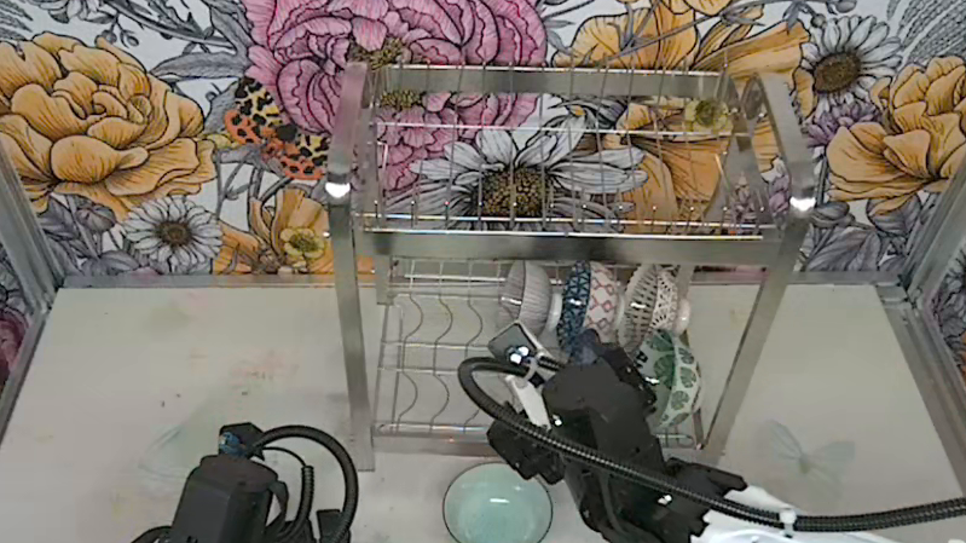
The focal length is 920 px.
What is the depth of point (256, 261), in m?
1.243
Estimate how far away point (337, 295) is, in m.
0.837
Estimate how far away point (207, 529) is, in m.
0.619
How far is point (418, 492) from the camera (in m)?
1.025
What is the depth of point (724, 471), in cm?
64.3
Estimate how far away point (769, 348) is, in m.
0.863
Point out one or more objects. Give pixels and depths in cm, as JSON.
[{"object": "blue geometric pattern bowl", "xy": [578, 286], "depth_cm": 114.4}]
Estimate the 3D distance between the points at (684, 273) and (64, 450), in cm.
76.8
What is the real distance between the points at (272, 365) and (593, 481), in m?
0.565
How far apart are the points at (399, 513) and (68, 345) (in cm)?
48.7
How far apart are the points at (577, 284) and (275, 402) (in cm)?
40.0
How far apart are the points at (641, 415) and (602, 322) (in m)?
0.414
